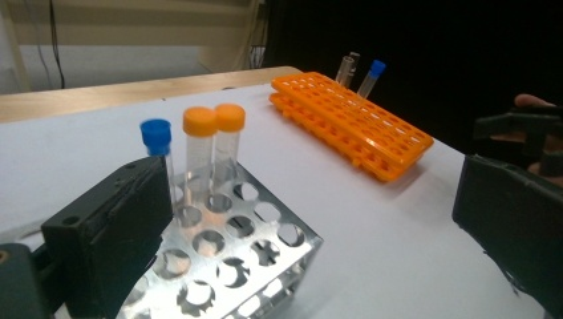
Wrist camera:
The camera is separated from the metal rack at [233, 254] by 165 millimetres.
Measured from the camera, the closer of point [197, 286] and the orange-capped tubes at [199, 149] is point [197, 286].
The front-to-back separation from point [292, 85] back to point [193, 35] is 1143 millimetres.
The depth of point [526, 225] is 69 millimetres.
